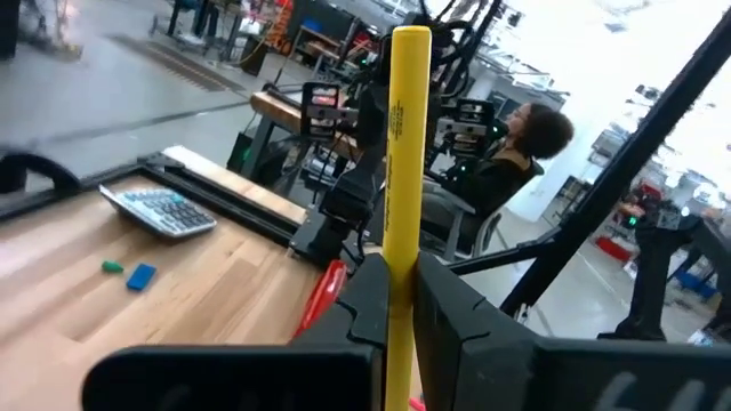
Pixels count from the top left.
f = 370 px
**From the camera, how far is the spot at pixel x=294, y=170? Reply in plain English.**
The range from the camera to the spot at pixel x=294, y=170 is 267.6 centimeters.

**Less than 5 centimeters from the camera: is that where the long stretch at pixel x=407, y=126 is? Reply YES or NO.**
NO

**Tell me how far into the scene the yellow pencil at pixel x=399, y=274 sits, measured from the camera. Reply in plain English.**
Along the camera's viewing axis, the yellow pencil at pixel x=399, y=274 is 10.0 centimeters out.

**Give the 3D distance separating the yellow pencil at pixel x=399, y=274 and the spot at pixel x=540, y=53. Reply in plain English.**
Straight-line distance, the yellow pencil at pixel x=399, y=274 to the spot at pixel x=540, y=53: 534.1 centimeters.

**The long stretch at pixel x=407, y=126 to the spot at pixel x=119, y=231, how far? Reply in plain English.**
The vector from the long stretch at pixel x=407, y=126 to the spot at pixel x=119, y=231 has a length of 57.4 centimeters.

**the depth at the spot at pixel x=50, y=331? Reply in plain English.**
The spot at pixel x=50, y=331 has a depth from the camera of 36.8 centimeters.

**What is the true 3D distance from the spot at pixel x=294, y=170 to the spot at pixel x=347, y=256? Reply in plain English.**
The distance of the spot at pixel x=294, y=170 from the spot at pixel x=347, y=256 is about 208.3 centimeters.

**depth from camera for the spot at pixel x=347, y=256
Reply in plain English.**
In this image, the depth of the spot at pixel x=347, y=256 is roughly 68.6 centimeters.

